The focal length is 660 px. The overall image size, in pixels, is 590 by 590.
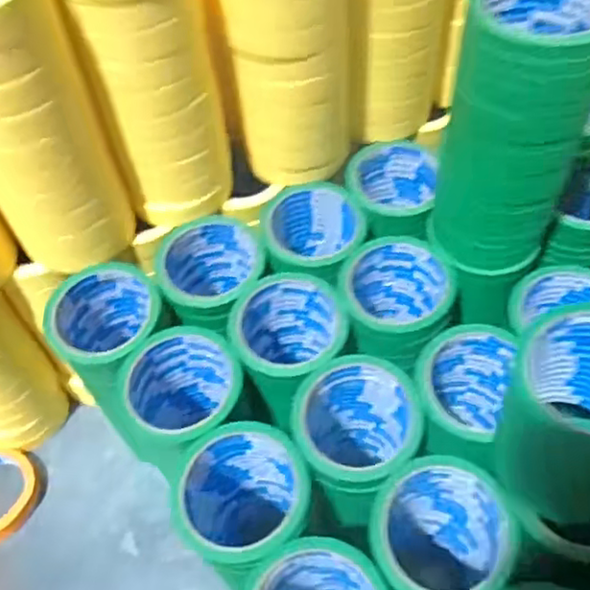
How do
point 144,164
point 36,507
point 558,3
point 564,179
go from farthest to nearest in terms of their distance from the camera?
point 36,507 > point 144,164 > point 564,179 > point 558,3

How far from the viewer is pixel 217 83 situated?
0.525 m

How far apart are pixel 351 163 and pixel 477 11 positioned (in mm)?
231

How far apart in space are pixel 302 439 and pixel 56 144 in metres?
0.268

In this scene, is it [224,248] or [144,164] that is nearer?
[144,164]

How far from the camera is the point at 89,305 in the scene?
0.588 metres

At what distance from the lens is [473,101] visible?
16.73 inches

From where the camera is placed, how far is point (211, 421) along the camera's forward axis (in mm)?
481

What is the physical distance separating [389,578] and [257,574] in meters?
0.084

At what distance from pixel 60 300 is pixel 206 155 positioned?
0.559 feet

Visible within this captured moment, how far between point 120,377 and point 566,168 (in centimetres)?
36.0

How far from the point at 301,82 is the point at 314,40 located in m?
0.040

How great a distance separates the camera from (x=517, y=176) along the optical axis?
460mm

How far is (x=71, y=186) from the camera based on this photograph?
0.488m

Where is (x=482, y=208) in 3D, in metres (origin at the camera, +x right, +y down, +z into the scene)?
(0.141, -0.065, 0.493)

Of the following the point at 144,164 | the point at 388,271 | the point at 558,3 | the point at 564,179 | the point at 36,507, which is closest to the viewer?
the point at 558,3

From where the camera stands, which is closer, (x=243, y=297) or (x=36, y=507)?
(x=243, y=297)

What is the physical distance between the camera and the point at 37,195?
50.2 cm

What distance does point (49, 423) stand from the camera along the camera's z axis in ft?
2.399

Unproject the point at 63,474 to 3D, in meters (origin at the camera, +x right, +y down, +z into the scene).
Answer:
(-0.242, 0.187, 0.705)

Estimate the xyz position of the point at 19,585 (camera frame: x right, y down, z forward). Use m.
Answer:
(-0.262, 0.276, 0.646)

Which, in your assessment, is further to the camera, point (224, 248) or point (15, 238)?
point (224, 248)

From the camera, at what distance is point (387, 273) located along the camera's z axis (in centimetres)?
59.3
